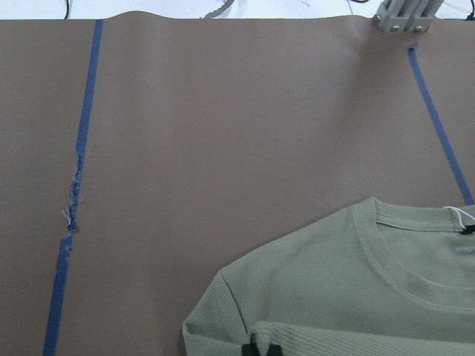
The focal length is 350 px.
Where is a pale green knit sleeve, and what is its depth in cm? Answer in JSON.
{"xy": [213, 330], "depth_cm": 28.7}
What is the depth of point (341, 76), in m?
0.423
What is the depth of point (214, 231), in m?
0.326
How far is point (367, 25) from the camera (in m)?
0.465
